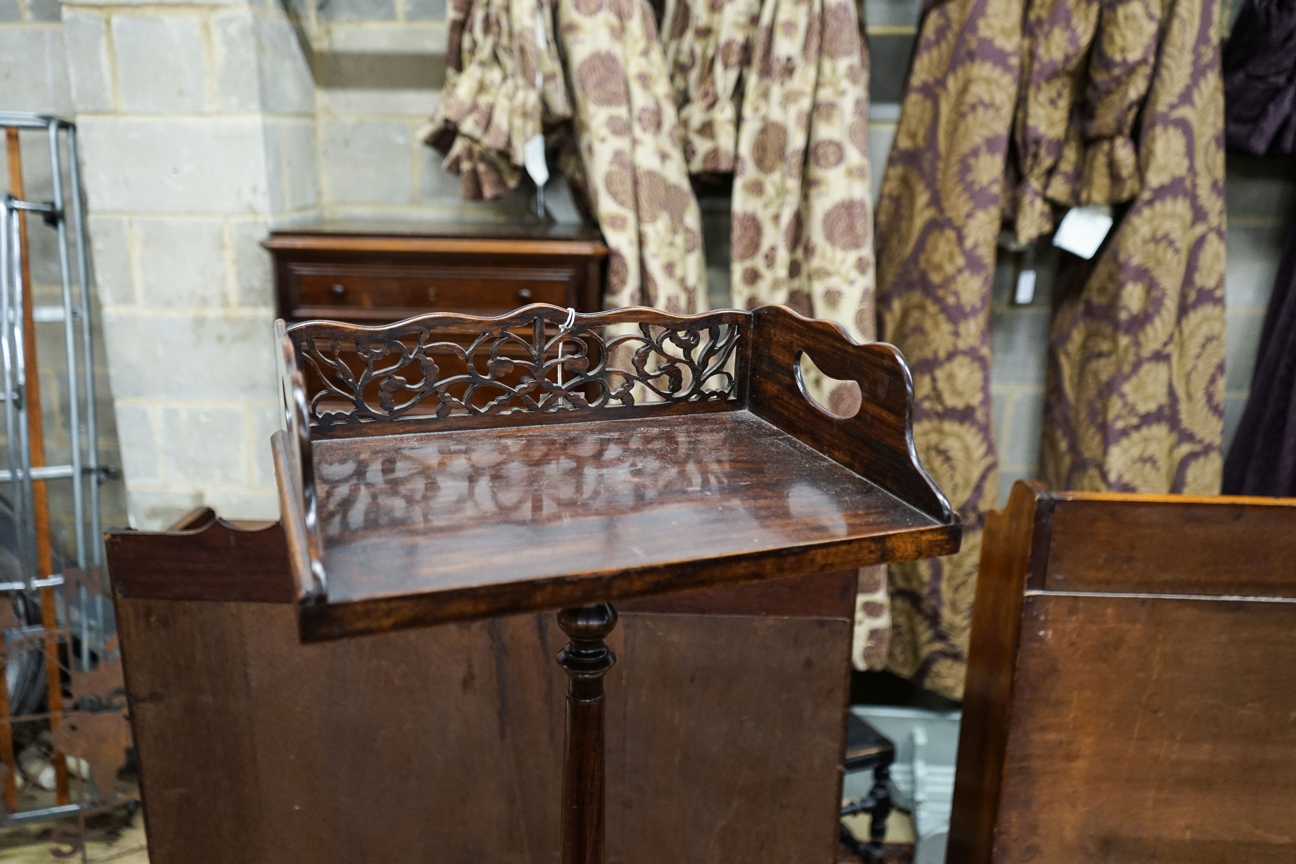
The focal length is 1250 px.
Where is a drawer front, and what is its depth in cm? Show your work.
Location: (419, 293)
Edges: (294, 293), (567, 290)
Span in the image = sqrt((567 - 294)^2 + (293 - 290)^2) = 273 px
Actual span ≈ 41.6 cm
Distance from the camera = focal length * actual span / span in the image = 1250 * 41.6 / 273 = 190.5 cm
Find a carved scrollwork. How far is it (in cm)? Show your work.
Location: (517, 363)
Edges: (315, 371), (735, 347)
Span in the image = sqrt((735 - 315)^2 + (371 - 347)^2) = 421 px
Actual span ≈ 42.6 cm
Distance from the camera = focal length * actual span / span in the image = 1250 * 42.6 / 421 = 126.5 cm
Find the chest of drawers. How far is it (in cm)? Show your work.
Location: (432, 268)
Edges: (276, 274), (600, 266)
Span in the image = sqrt((600 - 276)^2 + (274 - 266)^2) = 324 px
Actual span ≈ 49.4 cm
Distance from the camera = focal length * actual span / span in the image = 1250 * 49.4 / 324 = 190.6 cm
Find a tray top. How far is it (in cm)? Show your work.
Location: (587, 466)
Edges: (281, 487), (909, 446)
Span in the image = sqrt((909 - 281)^2 + (487 - 446)^2) = 629 px
Actual span ≈ 54.6 cm
Distance from the camera = focal length * actual span / span in the image = 1250 * 54.6 / 629 = 108.5 cm
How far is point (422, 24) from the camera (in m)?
2.190
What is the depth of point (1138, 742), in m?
1.566
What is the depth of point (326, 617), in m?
0.897
